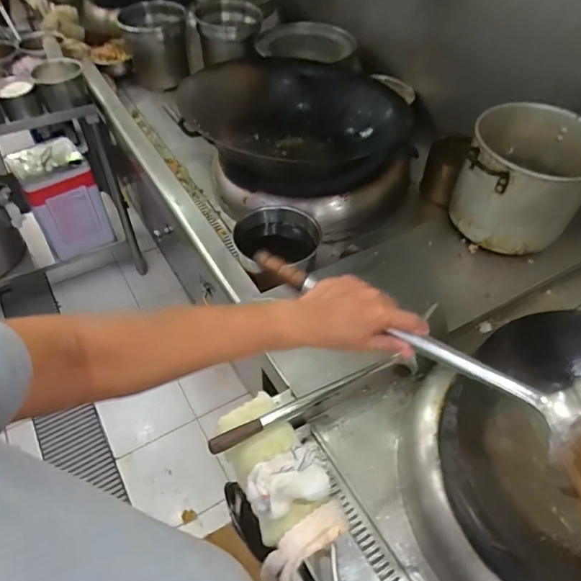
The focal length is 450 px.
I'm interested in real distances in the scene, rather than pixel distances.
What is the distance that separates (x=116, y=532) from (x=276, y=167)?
0.788m

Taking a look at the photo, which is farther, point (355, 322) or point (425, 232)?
point (425, 232)

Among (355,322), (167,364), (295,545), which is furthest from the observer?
(295,545)

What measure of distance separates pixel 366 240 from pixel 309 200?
17.5cm

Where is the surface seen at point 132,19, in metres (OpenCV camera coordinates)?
(-0.549, -0.938, 1.601)

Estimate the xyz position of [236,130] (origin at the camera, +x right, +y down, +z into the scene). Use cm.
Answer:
(-14.3, -42.0, 120.8)

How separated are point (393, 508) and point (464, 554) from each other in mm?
122

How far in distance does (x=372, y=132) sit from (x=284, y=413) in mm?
737

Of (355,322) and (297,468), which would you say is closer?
(355,322)

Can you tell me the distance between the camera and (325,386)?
0.781 meters

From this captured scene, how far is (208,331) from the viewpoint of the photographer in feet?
1.509

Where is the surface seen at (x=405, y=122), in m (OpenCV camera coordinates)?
(0.267, -0.388, 1.071)

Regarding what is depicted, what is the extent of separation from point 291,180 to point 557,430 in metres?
0.748

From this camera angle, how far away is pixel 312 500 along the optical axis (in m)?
0.668

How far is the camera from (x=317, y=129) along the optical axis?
1243 mm

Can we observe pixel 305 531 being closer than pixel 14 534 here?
No

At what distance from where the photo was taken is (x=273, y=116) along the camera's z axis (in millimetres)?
1235

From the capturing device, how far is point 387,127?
110.2cm

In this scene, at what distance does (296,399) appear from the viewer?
76.5 cm

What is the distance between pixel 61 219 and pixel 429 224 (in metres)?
1.285

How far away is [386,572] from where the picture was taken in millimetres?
662

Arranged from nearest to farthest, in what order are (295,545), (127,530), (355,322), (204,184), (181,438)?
(127,530) → (355,322) → (295,545) → (204,184) → (181,438)

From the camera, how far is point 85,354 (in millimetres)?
402
